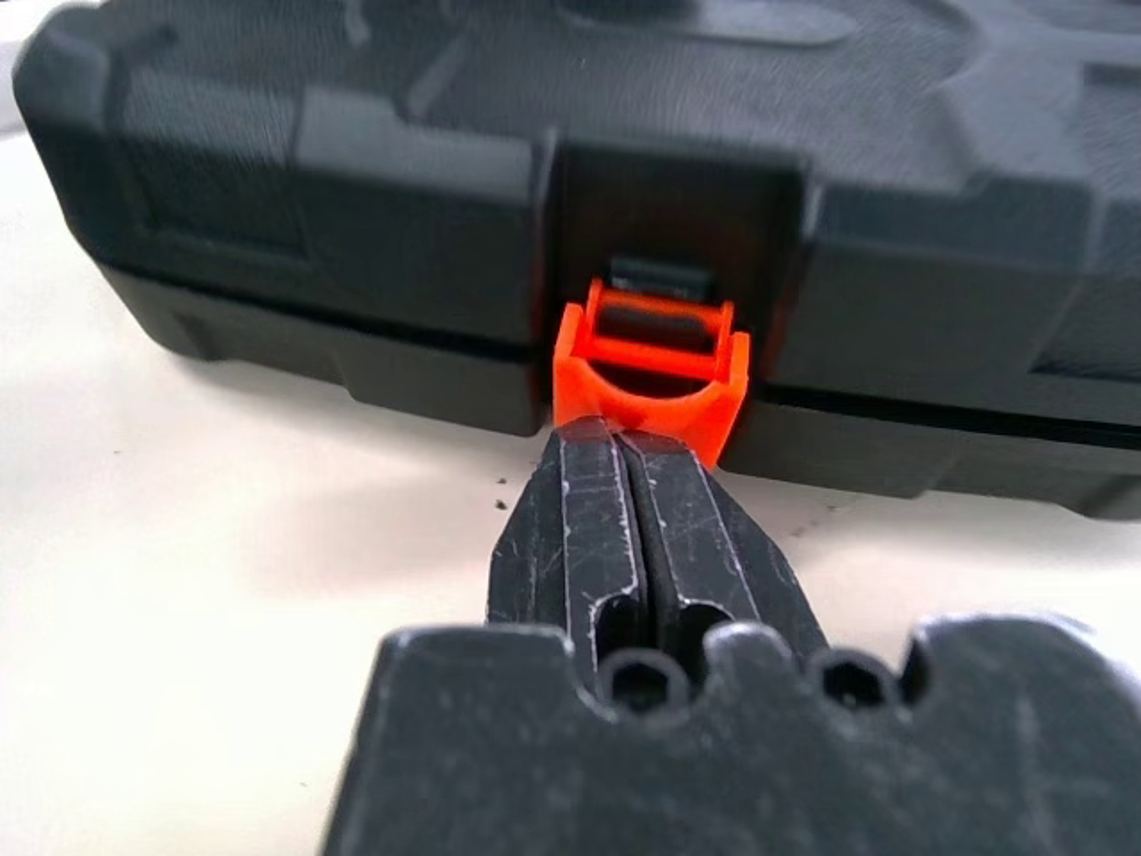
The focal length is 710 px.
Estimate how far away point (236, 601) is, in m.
0.121
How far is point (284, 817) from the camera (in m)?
0.100
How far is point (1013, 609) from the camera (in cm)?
12.3
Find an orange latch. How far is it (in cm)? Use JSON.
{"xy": [699, 418], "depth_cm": 10.1}
